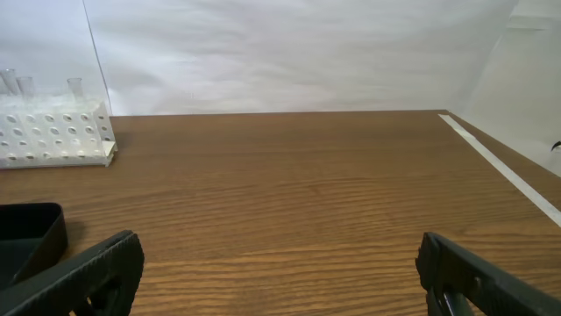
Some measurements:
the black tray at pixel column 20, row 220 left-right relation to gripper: left
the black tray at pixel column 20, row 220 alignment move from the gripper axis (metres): 0.275 to the left, then 0.123 down
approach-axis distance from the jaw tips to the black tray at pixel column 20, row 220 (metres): 0.155
